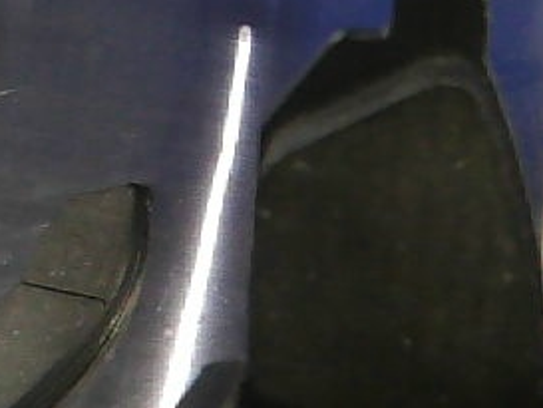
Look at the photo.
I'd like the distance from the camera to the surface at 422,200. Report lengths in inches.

Roughly 4.2 in from the viewpoint.

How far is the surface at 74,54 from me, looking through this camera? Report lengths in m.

It's 0.445 m away.

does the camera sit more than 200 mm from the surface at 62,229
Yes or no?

Yes

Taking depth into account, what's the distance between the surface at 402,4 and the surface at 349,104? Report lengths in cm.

The distance is about 1.3 cm.

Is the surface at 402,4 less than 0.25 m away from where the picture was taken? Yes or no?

Yes

